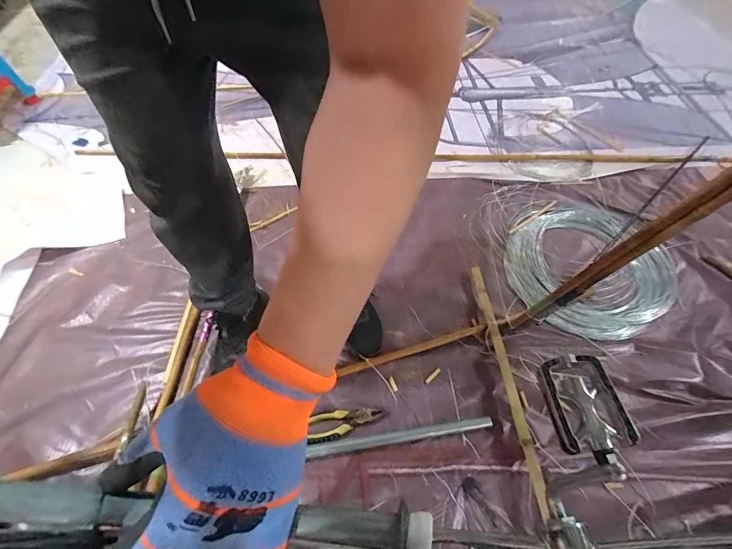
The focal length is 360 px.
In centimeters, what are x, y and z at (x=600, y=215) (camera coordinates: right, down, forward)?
(78.8, -19.9, 120.5)

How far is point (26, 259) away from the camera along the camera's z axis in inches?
39.81

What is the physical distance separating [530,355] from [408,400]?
0.33 metres

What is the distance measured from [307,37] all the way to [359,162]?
10.04 inches

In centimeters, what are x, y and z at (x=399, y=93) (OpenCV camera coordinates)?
(2.1, -11.1, 22.0)

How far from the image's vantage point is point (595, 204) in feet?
4.05

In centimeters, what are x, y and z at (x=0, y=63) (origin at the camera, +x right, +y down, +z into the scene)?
(-137.4, -79.3, 135.0)

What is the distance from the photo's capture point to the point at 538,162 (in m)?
1.36

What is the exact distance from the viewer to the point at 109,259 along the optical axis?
3.332 feet

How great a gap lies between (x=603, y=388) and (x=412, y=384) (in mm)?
520

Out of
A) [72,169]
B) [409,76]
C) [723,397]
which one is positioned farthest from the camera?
[72,169]

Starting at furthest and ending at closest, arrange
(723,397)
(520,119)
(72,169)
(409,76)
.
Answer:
1. (520,119)
2. (72,169)
3. (723,397)
4. (409,76)

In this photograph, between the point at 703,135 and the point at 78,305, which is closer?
the point at 78,305

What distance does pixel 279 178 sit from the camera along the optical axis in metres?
1.28

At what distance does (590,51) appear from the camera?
6.962 ft

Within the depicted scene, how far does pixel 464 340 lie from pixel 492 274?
23.1cm

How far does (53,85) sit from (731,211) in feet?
9.29

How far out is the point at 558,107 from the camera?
161.4 cm

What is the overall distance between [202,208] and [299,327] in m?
0.43

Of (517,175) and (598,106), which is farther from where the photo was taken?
(598,106)

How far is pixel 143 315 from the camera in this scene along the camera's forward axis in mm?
936

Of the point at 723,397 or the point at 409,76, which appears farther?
the point at 723,397

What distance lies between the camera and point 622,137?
1550mm
